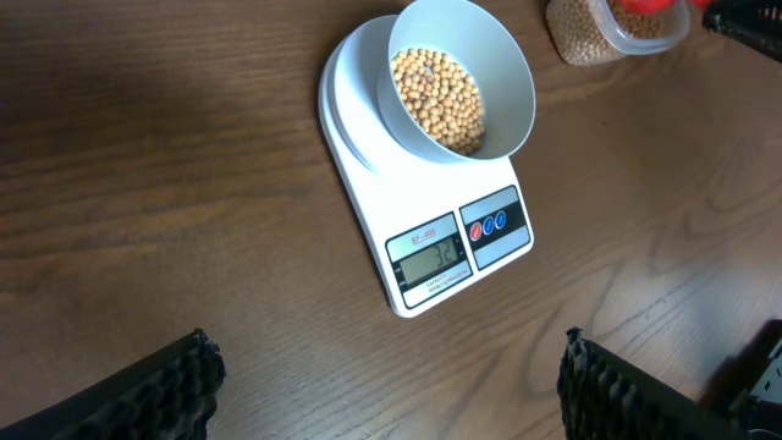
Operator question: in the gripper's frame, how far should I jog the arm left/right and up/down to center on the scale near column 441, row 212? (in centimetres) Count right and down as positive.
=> 4, 6
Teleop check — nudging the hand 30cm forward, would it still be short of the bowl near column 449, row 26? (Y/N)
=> N.
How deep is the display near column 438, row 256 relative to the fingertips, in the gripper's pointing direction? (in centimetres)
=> 20
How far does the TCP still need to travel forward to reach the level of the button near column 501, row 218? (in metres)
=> 0.24
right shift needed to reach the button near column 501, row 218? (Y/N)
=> Y.
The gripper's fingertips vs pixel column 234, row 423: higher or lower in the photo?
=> Higher.
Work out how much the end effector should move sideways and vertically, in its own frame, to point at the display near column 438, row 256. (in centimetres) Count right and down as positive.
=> 3, 9
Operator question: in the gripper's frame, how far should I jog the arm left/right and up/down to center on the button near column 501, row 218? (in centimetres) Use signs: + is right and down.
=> 9, 8
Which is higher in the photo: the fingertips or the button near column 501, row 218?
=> The button near column 501, row 218.
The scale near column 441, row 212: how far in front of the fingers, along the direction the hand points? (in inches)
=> 8
